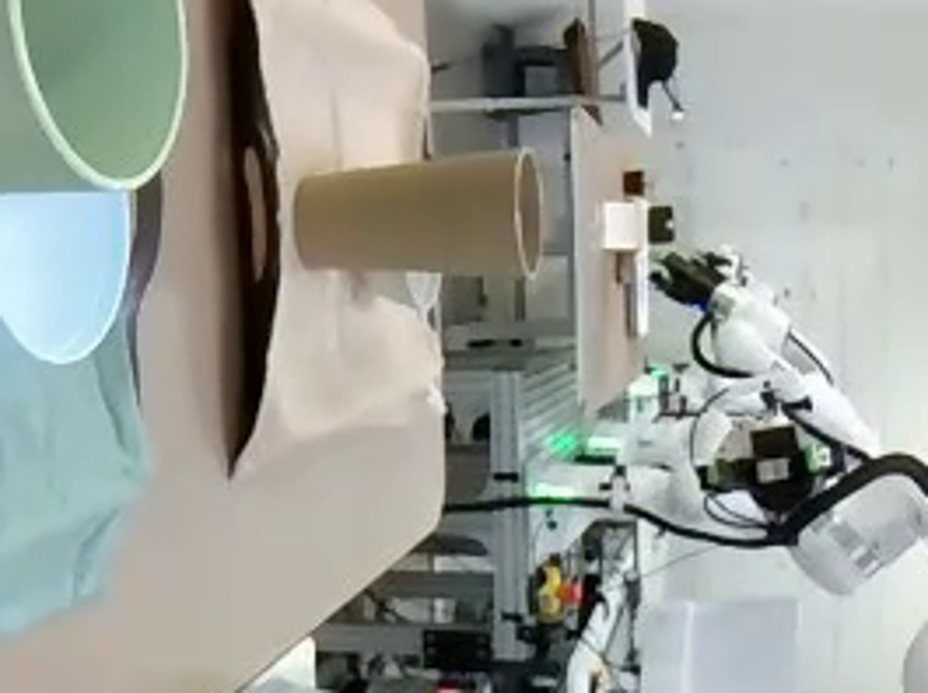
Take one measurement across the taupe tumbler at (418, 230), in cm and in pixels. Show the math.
Actual size: about 7.3 cm
Endpoints: (418, 162), (418, 271)
Size in the image = 271 - 162 = 109 px
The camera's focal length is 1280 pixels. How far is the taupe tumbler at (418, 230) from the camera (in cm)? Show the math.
Depth = focal length * actual size / size in the image = 1280 * 7.3 / 109 = 85.7 cm
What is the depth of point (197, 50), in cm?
71.9
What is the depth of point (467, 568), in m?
2.979
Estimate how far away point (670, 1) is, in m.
4.442
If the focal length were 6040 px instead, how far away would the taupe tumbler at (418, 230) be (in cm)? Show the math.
Depth = focal length * actual size / size in the image = 6040 * 7.3 / 109 = 404.5 cm
